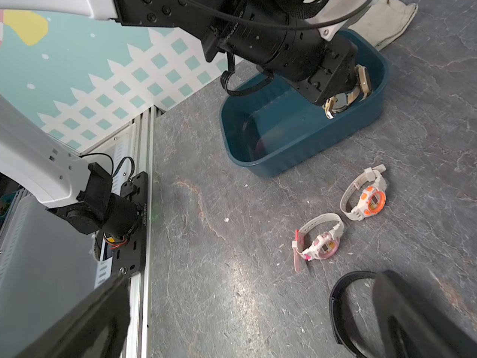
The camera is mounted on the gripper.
Hey, if I nudge the gripper 0.57 metres forward, are the fingertips going to end up past the dark teal storage box located at x=304, y=149? (Y/N) Y
Is moving the gripper left a move away from the dark teal storage box located at x=304, y=149? (Y/N) Y
Where the white-orange watch located at x=364, y=200 currently is, that's where the white-pink watch located at x=320, y=243 should go; what's the move in the camera's left/right, up/down and forward/back directions? right: 0.051 metres, then up: 0.045 metres, then forward: 0.002 metres
Is the black watch located at x=347, y=313 located up or down from the dark teal storage box located at x=304, y=149, as seen in the picture? down
